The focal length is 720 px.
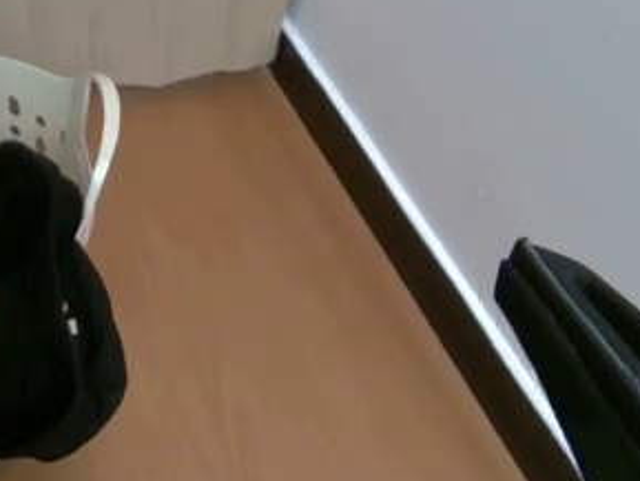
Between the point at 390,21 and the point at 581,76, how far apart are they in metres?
0.294

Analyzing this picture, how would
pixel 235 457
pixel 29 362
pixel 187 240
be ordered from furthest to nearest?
pixel 187 240 > pixel 235 457 > pixel 29 362

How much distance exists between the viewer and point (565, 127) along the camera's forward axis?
749 mm

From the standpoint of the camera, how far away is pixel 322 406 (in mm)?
893

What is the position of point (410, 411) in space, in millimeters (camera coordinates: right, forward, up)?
(111, 915, -214)

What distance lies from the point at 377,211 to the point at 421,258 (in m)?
0.106

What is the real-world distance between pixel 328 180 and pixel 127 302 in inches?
14.51

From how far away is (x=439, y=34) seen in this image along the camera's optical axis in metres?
0.870

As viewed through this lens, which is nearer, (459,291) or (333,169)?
(459,291)

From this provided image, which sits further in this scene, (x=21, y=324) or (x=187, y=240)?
(x=187, y=240)

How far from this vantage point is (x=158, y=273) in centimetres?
95.7

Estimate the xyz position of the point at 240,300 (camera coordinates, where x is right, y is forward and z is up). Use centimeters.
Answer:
(-10.7, 95.9, -8.1)

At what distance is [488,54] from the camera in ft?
2.665

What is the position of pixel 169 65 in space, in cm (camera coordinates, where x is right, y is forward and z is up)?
(-23.3, 111.2, 26.9)

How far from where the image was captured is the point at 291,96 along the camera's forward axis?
3.880 ft

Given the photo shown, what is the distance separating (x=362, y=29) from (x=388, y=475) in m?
0.572

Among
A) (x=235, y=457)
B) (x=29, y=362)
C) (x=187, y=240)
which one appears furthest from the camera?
(x=187, y=240)

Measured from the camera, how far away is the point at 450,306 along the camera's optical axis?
37.59 inches

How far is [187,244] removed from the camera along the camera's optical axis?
0.995 metres

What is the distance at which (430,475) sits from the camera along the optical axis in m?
0.869

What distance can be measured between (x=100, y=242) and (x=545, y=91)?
0.568 m

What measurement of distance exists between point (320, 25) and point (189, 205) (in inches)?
12.70
